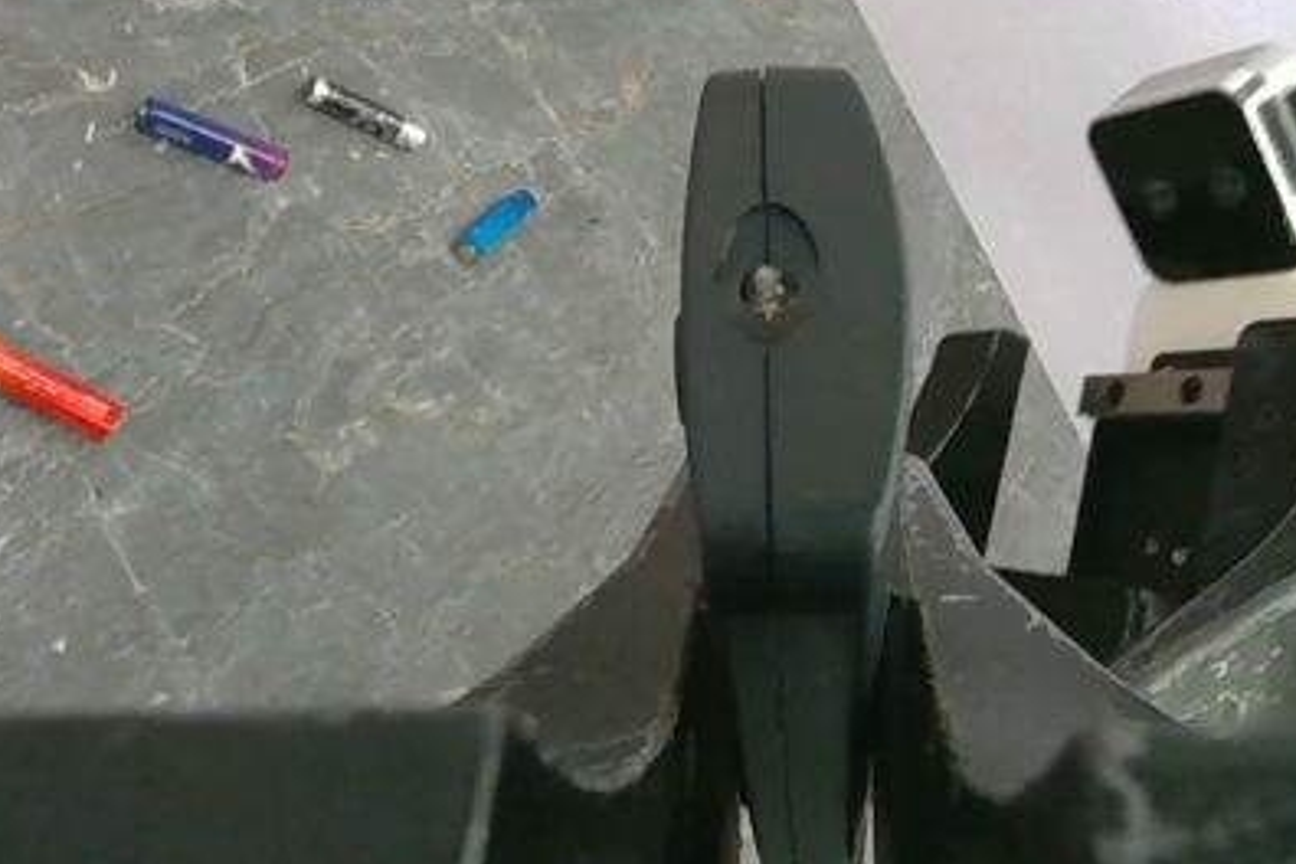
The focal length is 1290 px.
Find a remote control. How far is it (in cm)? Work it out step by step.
Position in the image: (790, 387)
Edge pixels: (695, 520), (891, 520)
Size in pixels = 891 - 695 = 196 px
Actual size ≈ 1.2 cm
Depth = focal length · actual size / size in pixels = 1290 · 1.2 / 196 = 7.9 cm
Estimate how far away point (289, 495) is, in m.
0.357
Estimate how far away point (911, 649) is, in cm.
9.1
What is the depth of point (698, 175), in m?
0.079
